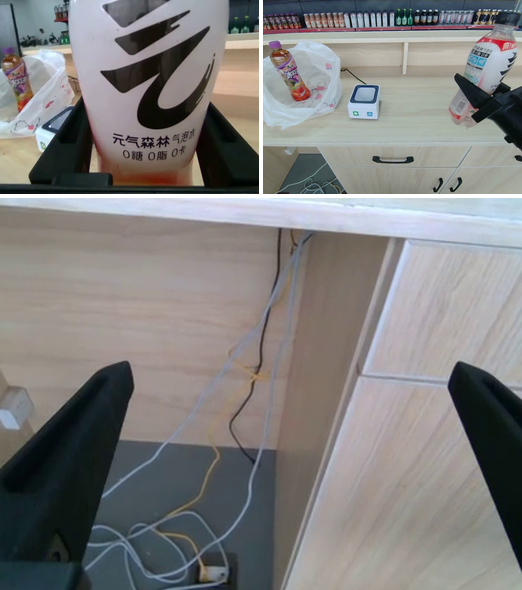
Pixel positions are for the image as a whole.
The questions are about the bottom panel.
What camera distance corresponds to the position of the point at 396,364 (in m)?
0.339

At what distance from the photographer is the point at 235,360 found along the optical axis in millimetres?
1074

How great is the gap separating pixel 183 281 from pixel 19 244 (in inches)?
13.32

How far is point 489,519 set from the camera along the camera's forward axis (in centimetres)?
52.8

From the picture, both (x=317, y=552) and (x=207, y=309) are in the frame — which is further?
(x=207, y=309)

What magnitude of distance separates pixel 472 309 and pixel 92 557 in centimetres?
111.8

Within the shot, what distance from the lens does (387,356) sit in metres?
0.333

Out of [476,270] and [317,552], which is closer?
[476,270]

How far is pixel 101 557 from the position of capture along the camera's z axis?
1117mm

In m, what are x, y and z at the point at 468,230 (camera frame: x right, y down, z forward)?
(0.131, -0.103, 0.268)

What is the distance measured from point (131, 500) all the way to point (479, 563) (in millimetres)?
909

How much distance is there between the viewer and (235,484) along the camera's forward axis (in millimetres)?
1253

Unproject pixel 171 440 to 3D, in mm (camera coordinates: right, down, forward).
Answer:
(-273, 145, 1337)

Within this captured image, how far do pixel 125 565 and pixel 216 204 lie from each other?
104.9cm

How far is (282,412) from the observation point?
1150 mm

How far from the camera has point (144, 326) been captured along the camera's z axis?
3.325 feet

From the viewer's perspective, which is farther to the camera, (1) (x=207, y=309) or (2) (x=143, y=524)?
(2) (x=143, y=524)

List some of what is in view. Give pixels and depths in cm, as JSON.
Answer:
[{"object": "cabinet", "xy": [455, 295], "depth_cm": 28.8}]
